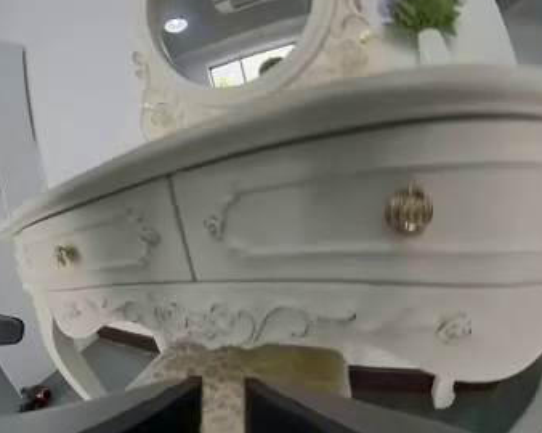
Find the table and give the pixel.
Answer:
(355, 233)

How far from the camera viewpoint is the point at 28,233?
26.9 cm

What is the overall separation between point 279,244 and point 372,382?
748mm

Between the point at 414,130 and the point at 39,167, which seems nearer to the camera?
the point at 414,130

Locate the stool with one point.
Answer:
[300,369]

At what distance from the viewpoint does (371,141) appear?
0.525 ft

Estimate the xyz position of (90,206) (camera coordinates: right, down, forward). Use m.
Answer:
(-0.218, -0.020, 0.247)

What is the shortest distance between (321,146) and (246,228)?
0.089m

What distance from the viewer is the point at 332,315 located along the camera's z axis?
0.190m

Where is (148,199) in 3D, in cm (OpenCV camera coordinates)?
(-12.6, -2.0, 23.1)

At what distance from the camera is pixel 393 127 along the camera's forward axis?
152 millimetres

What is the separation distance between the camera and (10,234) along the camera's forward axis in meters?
0.312

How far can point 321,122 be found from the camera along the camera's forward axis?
15.9 centimetres

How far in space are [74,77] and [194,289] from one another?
105.1 cm

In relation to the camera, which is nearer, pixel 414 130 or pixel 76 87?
pixel 414 130

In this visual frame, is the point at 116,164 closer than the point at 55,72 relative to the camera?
Yes

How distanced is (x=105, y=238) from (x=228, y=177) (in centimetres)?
18.2

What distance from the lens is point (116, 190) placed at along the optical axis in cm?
23.1

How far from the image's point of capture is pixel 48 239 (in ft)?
0.863
